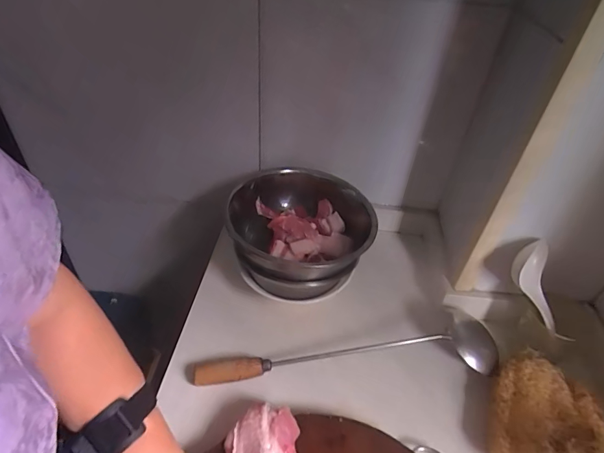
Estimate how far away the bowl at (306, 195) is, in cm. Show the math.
Edge pixels: (225, 225), (378, 225)
Actual size ≈ 23.6 cm
Apparent size = 378 − 225 = 153 px
Focal length ≈ 390 px
Distance = focal length × actual size ÷ apparent size = 390 × 23.6 ÷ 153 = 60.2 cm
